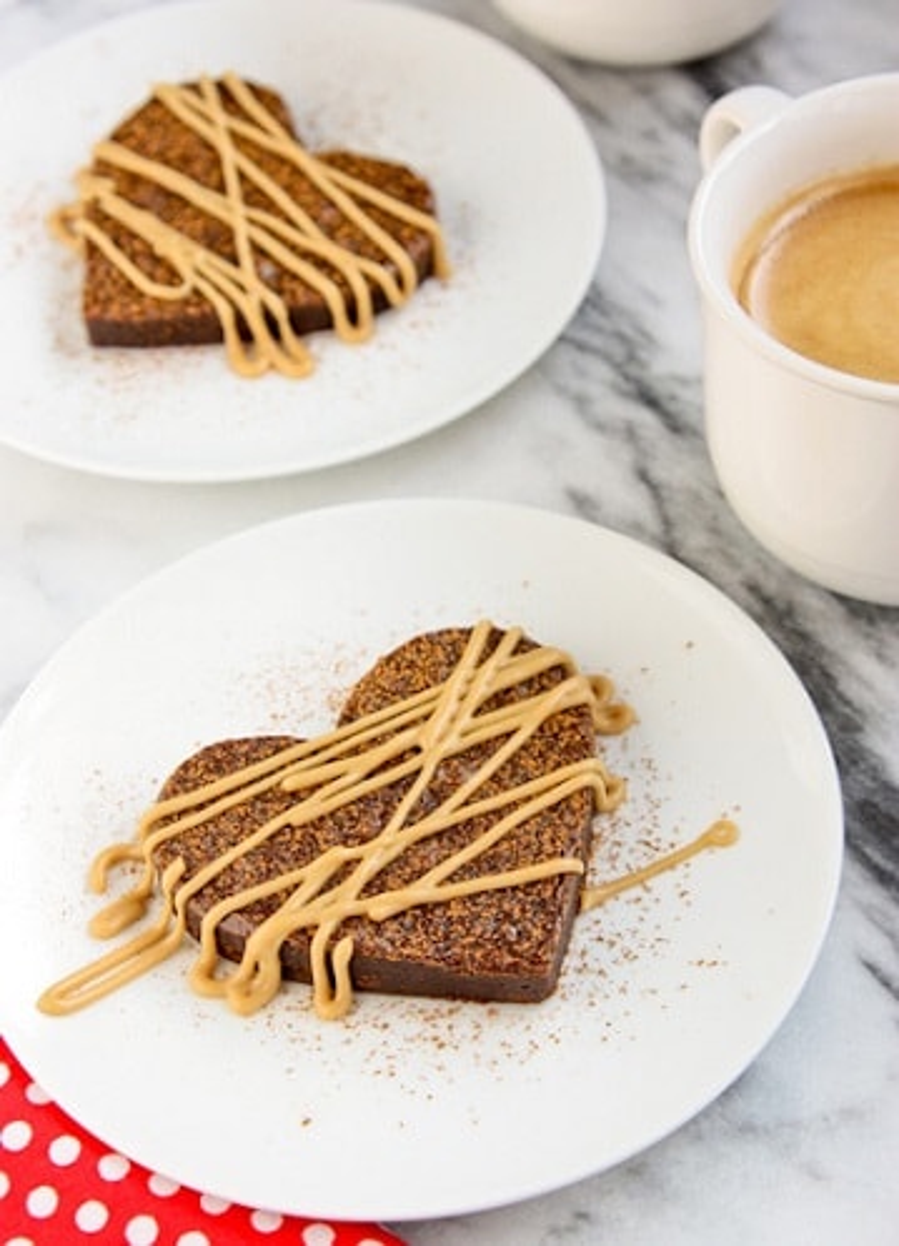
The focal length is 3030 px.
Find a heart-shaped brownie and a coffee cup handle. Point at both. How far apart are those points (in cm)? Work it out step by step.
Heart-shaped brownie: at (391, 834), depth ≈ 58.6 cm
Coffee cup handle: at (737, 118), depth ≈ 62.1 cm
Offset across the image ≈ 16.1 cm
Depth offset = 62.1 - 58.6 = 3.5 cm
Straight-line distance = √(offset across the image² + depth offset²) = √(16.1² + 3.5²) = 16.5 cm
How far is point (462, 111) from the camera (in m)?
0.74
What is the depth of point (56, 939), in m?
0.59
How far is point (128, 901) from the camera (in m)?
0.59
